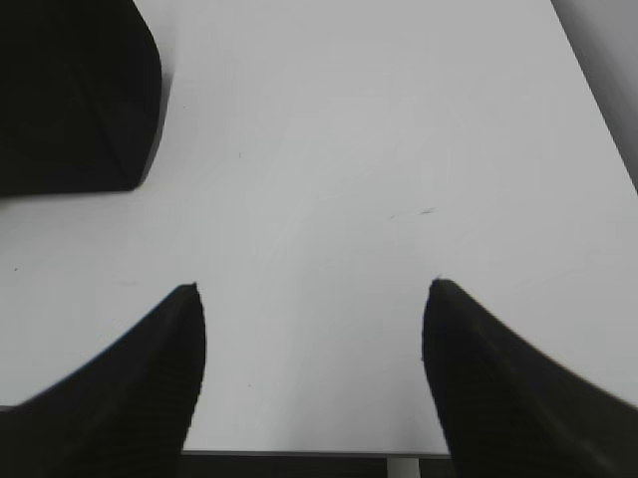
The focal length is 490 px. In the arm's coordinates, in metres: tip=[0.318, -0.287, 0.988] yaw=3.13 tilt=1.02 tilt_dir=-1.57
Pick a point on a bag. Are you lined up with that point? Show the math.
Bag: at (70, 100)
Spot straight below the gripper: (320, 459)
Error right in the image ~ -0.151 m
Error up in the image ~ 0.189 m
Image right, in the arm's axes = (cos(yaw), sin(yaw)) = (cos(3.13), sin(3.13)) = (-1.000, 0.012)
Image up, in the arm's axes = (-sin(yaw), cos(yaw)) = (-0.012, -1.000)
Move = error right * image right + error up * image up = -0.151 * (-1.000, 0.012) + 0.189 * (-0.012, -1.000) = (0.149, -0.191) m
New position = tip + move = (0.318, -0.287) + (0.149, -0.191) = (0.467, -0.478) m
Distance to move = sqrt(0.149**2 + (-0.191)**2) = 0.242 m
Lined up (within 0.02 m)? 0.242 >= 0.02, so no
